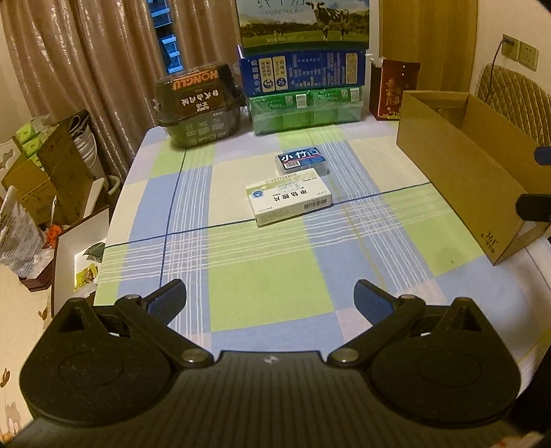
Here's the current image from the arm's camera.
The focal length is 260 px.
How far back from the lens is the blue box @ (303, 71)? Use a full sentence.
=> The blue box @ (303, 71) has a depth from the camera of 47.2 centimeters.
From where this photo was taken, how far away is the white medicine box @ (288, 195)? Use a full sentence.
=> The depth at the white medicine box @ (288, 195) is 38.4 centimeters.
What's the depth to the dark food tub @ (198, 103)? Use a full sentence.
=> Looking through the camera, the dark food tub @ (198, 103) is about 48.1 centimeters away.
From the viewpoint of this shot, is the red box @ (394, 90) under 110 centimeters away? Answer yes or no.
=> Yes.
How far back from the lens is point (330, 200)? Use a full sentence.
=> Relative to the camera, point (330, 200) sits at a depth of 38.7 centimeters.
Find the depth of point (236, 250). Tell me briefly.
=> The range from the camera to point (236, 250) is 35.7 centimeters.
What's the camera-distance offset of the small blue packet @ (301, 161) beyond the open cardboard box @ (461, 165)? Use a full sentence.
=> The depth of the small blue packet @ (301, 161) exceeds that of the open cardboard box @ (461, 165) by 12.3 centimeters.
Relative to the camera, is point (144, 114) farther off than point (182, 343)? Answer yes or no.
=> Yes.
